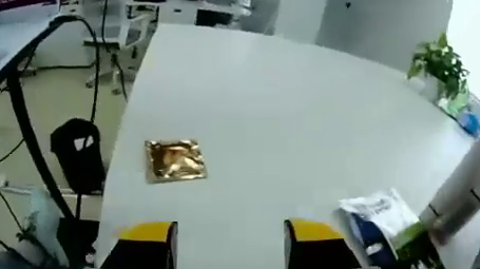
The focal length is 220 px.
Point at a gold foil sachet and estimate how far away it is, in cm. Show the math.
Location: (174, 159)
Edges: (146, 161), (202, 159)
Size in pixels = sqrt((202 - 146)**2 + (161 - 159)**2) = 56 px
Physical size ~ 6.2 cm
Distance = focal length * physical size / size in pixels = 220 * 6.2 / 56 = 24.4 cm
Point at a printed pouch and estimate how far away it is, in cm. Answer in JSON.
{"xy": [387, 226], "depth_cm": 18.4}
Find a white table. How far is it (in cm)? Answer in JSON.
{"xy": [282, 109], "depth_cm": 38.6}
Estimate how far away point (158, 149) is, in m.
0.243
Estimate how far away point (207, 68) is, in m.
0.497
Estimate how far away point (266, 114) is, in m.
0.358
